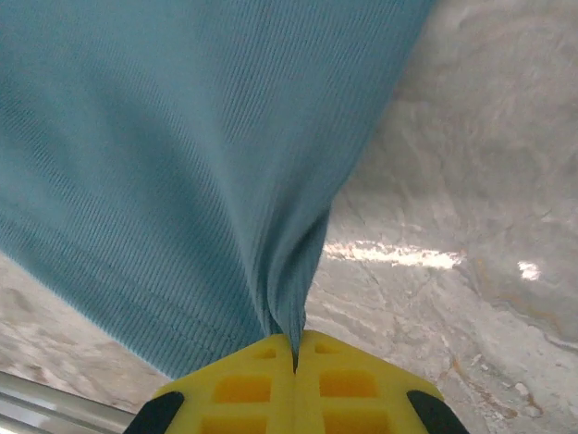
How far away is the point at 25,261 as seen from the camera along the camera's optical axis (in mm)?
182

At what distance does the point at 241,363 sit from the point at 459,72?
0.354 ft

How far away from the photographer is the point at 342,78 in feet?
0.409

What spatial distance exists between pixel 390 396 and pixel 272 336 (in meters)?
0.034

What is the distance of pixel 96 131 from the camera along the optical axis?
16.8 centimetres

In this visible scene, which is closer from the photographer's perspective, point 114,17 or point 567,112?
point 567,112

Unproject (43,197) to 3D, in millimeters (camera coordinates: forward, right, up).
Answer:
(179, -122, 10)

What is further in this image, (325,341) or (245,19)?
(245,19)

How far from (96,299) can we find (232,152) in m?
0.090

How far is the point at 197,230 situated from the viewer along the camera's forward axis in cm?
15.0

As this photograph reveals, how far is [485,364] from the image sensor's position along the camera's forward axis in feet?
0.478

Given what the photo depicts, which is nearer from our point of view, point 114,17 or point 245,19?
point 245,19

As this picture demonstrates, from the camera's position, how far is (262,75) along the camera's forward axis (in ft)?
0.440

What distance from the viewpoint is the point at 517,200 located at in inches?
4.78

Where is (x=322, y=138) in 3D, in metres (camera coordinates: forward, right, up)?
(0.131, 0.012, 0.029)

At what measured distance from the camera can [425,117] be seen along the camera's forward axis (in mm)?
123

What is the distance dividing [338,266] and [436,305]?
4.2cm

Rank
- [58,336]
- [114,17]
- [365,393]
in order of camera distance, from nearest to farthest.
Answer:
[365,393]
[114,17]
[58,336]

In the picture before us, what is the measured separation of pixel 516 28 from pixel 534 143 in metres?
0.036

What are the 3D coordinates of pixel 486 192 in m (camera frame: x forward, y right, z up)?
(0.124, 0.068, 0.009)

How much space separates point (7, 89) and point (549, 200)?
24.5 centimetres

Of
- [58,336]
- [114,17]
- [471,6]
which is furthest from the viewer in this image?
[58,336]

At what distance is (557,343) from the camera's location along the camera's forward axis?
0.435 feet
